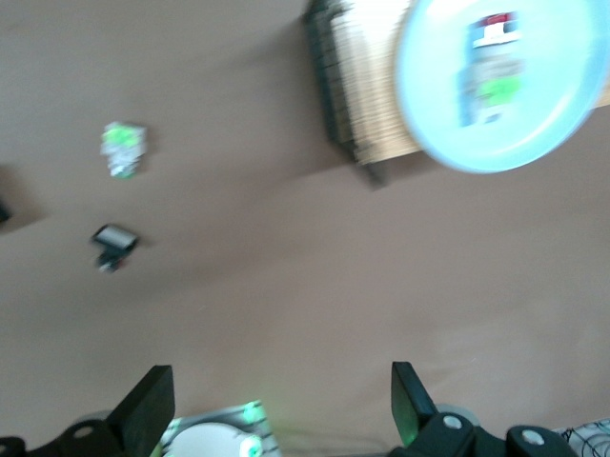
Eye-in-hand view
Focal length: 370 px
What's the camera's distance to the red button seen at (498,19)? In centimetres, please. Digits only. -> 30.7
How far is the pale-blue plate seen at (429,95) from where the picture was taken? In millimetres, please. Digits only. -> 319
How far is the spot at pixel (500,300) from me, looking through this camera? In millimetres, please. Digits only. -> 623
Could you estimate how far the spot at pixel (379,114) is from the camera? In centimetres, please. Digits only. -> 32.2
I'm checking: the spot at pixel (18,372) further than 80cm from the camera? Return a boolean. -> False
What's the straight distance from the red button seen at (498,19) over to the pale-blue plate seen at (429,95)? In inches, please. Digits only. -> 3.2
